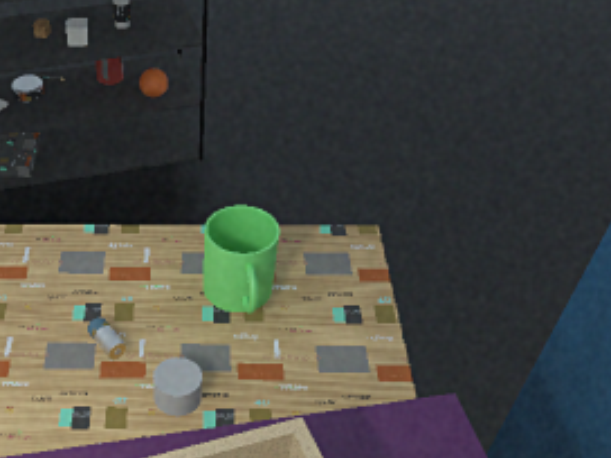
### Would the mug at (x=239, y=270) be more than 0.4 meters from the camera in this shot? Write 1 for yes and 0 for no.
1

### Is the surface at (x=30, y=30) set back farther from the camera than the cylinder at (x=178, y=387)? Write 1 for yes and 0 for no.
1

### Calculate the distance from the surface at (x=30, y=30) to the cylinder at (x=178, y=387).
1.53 meters

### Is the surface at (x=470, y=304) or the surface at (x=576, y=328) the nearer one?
the surface at (x=576, y=328)

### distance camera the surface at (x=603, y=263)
The surface at (x=603, y=263) sits about 1.22 meters away.

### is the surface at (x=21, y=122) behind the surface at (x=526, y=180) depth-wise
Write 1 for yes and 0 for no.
0

